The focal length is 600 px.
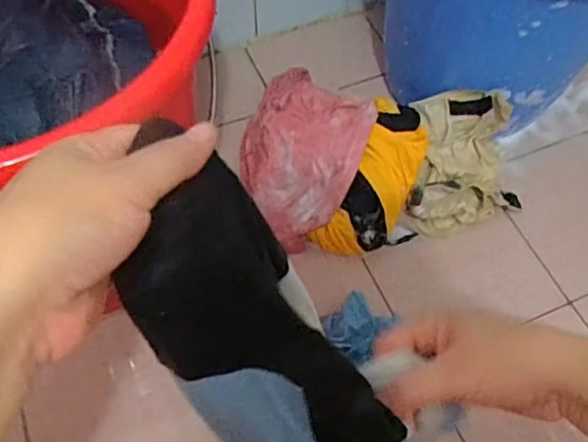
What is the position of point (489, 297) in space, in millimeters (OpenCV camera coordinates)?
(229, 90, 700)

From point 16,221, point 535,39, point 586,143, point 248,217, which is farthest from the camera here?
point 586,143

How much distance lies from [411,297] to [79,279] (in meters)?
0.553

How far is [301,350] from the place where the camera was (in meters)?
0.310

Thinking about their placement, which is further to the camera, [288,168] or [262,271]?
[288,168]

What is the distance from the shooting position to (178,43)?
42.2 centimetres

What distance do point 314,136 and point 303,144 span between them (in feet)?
0.051

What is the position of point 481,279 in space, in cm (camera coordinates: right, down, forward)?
(22.2, 7.0, 71.0)

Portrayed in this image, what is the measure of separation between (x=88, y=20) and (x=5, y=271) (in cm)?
44.5

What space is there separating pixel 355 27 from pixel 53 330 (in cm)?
76.8

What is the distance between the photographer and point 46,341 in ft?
0.696

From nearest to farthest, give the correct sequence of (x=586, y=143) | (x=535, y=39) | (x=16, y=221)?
1. (x=16, y=221)
2. (x=535, y=39)
3. (x=586, y=143)

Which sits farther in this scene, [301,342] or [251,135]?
[251,135]

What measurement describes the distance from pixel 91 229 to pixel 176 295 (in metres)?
0.091

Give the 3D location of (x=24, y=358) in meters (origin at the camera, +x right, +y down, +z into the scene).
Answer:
(-0.092, 0.047, 0.205)

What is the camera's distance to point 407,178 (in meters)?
0.671

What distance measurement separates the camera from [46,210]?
201mm

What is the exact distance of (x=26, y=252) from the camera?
0.641ft

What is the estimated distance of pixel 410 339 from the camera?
367mm

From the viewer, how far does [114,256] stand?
0.724 ft

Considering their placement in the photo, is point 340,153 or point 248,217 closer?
point 248,217

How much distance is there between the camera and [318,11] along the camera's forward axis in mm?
879

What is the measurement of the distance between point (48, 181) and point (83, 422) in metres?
0.468
